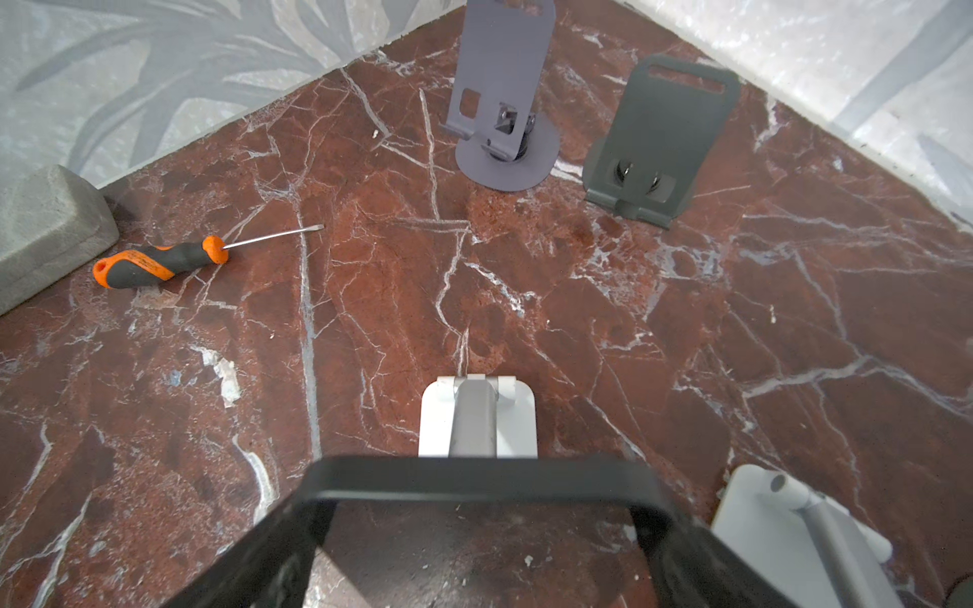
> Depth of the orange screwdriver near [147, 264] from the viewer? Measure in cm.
23 centimetres
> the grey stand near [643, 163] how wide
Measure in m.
0.06 metres
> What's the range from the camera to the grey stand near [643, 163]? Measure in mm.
219 millimetres
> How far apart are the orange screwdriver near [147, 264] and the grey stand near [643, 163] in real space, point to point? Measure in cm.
34 centimetres
